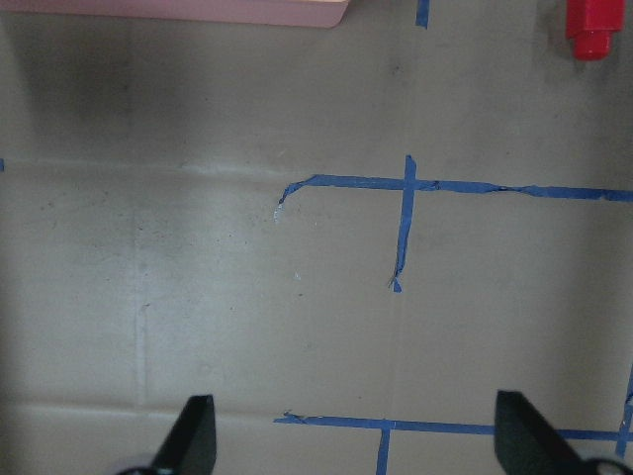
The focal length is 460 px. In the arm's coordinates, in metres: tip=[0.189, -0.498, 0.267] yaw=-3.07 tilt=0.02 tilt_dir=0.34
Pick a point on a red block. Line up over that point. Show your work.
Red block: at (592, 24)
Spot straight below the gripper: (336, 264)
Gap right in the picture ≈ 0.206 m
Gap up in the picture ≈ 0.199 m
Picture right, in the arm's axes = (cos(yaw), sin(yaw)) = (cos(-3.07), sin(-3.07)) = (-0.997, -0.072)
Picture up, in the arm's axes = (-sin(yaw), cos(yaw)) = (0.072, -0.997)
Move = gap right × picture right + gap up × picture up = 0.206 × (-0.997, -0.072) + 0.199 × (0.072, -0.997) = (-0.191, -0.213) m
Target = tip + move = (0.189, -0.498) + (-0.191, -0.213) = (-0.002, -0.711) m
Distance to move = √((-0.191)² + (-0.213)²) = 0.286 m
Lined up already (within 0.02 m)? 0.286 ≥ 0.02, so no
